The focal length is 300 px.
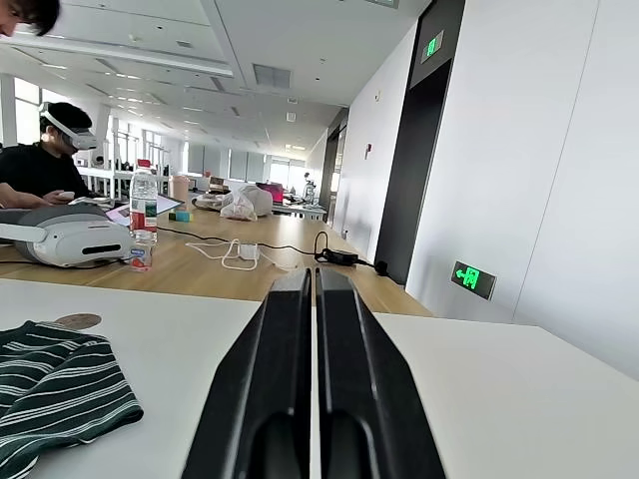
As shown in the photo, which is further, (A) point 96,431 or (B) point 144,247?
(B) point 144,247

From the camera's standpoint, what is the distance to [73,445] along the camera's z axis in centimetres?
20.9

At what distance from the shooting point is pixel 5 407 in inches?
8.93

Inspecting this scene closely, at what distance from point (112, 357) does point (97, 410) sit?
0.080 metres

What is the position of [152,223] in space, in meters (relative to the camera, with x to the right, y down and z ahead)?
(-0.427, -0.089, 0.783)

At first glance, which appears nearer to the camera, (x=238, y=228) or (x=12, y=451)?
(x=12, y=451)

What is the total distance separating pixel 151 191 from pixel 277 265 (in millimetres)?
372

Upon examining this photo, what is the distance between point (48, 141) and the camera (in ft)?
4.710

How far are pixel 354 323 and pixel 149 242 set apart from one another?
2.097 feet

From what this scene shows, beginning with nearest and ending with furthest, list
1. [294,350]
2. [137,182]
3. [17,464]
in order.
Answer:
[294,350] < [17,464] < [137,182]

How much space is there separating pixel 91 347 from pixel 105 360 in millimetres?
32

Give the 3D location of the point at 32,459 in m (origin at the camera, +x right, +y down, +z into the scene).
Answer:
(-0.186, 0.131, 0.191)

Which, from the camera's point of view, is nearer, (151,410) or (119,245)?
(151,410)

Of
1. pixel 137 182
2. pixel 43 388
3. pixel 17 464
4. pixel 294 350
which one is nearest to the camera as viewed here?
pixel 294 350

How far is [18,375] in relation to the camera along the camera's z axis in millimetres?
263

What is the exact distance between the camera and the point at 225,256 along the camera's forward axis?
29.97 inches

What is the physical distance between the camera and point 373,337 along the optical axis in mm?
64

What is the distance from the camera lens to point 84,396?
0.252m

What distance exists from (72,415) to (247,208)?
1.357 m

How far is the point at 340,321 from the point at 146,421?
255mm

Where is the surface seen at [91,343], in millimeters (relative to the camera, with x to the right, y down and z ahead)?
(-245, 93, 327)

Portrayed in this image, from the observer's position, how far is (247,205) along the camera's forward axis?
1.553m

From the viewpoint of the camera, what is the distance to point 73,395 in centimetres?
25.2
